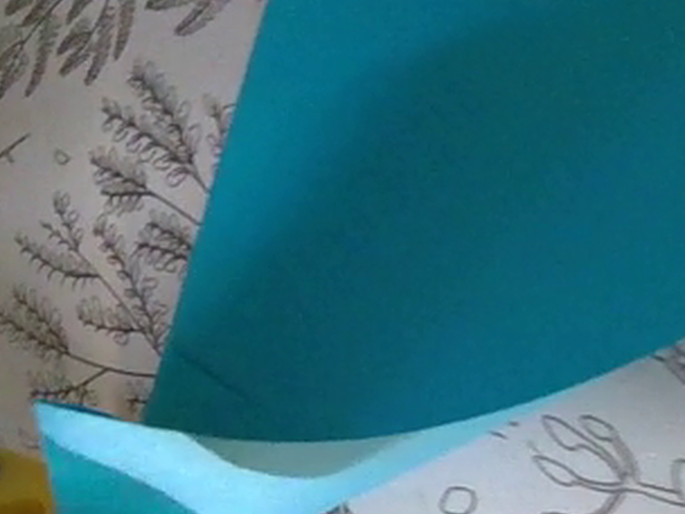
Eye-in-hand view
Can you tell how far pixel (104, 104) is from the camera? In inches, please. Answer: 6.3 inches
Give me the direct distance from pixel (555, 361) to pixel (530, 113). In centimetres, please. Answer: 3.0 centimetres
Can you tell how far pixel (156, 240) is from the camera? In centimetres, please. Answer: 15.6 centimetres
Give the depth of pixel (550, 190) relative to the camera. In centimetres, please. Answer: 10.4 centimetres
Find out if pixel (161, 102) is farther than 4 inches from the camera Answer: Yes
